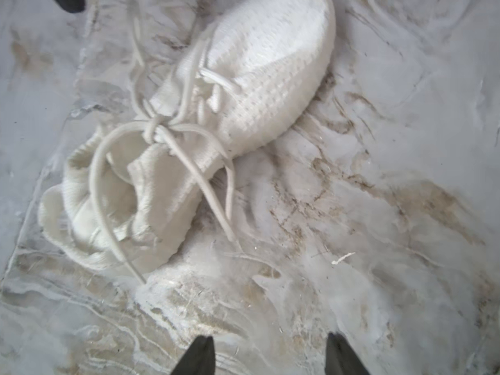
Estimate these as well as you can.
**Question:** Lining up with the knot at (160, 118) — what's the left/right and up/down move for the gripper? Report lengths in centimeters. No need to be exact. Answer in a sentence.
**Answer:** Adjust 7 centimeters left and 5 centimeters up.

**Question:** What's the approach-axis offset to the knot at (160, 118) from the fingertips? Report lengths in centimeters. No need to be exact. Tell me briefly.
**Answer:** Roughly 10 centimeters ahead of the tips.

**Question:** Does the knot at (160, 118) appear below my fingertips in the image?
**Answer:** No.

